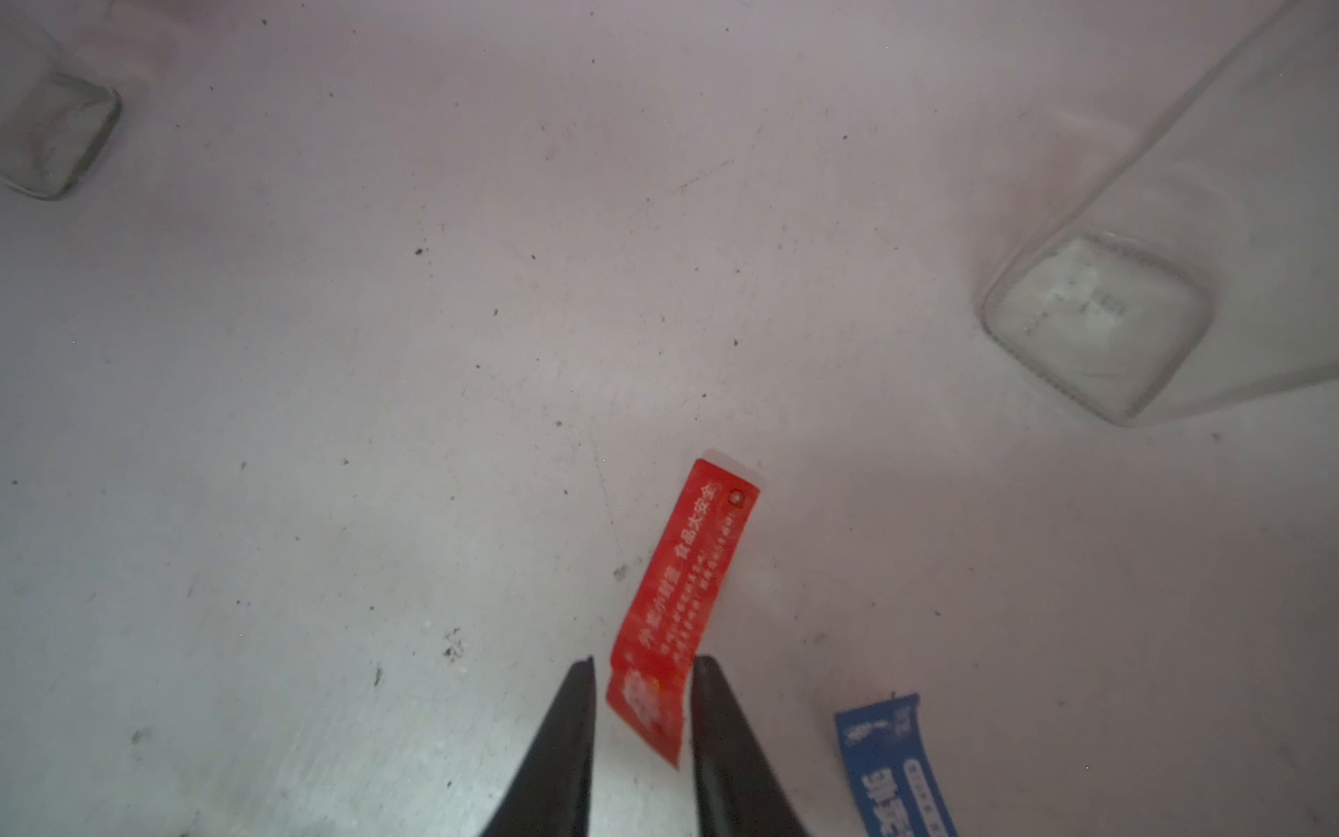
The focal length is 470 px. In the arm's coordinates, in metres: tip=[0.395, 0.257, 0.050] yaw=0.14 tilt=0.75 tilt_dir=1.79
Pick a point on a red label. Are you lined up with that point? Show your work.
Red label: at (683, 579)
Going straight down, the gripper lands at: (658, 652)
Offset right in the image: about 0.008 m
Offset up in the image: about 0.018 m
Image right, in the arm's axes = (cos(yaw), sin(yaw)) = (cos(0.14), sin(0.14)) = (0.990, 0.140)
Image up, in the arm's axes = (-sin(yaw), cos(yaw)) = (-0.140, 0.990)
Move = offset right * image right + offset up * image up = 0.008 * (0.990, 0.140) + 0.018 * (-0.140, 0.990) = (0.005, 0.019) m
Goal = tip + move = (0.395, 0.257) + (0.005, 0.019) = (0.400, 0.276) m
Length of the move = sqrt(0.005^2 + 0.019^2) = 0.01965 m
Lined up (within 0.02 m)? 0.01965 < 0.02, so yes
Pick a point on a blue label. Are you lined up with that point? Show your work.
Blue label: at (891, 767)
Going straight down, the gripper lands at: (658, 652)
Offset right in the image: about 0.060 m
Offset up in the image: about -0.025 m
Image right, in the arm's axes = (cos(yaw), sin(yaw)) = (cos(0.14), sin(0.14)) = (0.990, 0.140)
Image up, in the arm's axes = (-sin(yaw), cos(yaw)) = (-0.140, 0.990)
Move = offset right * image right + offset up * image up = 0.060 * (0.990, 0.140) + (-0.025) * (-0.140, 0.990) = (0.063, -0.016) m
Goal = tip + move = (0.395, 0.257) + (0.063, -0.016) = (0.458, 0.241) m
Length of the move = sqrt(0.063^2 + (-0.016)^2) = 0.065 m
Lined up (within 0.02 m)? 0.065 >= 0.02, so no
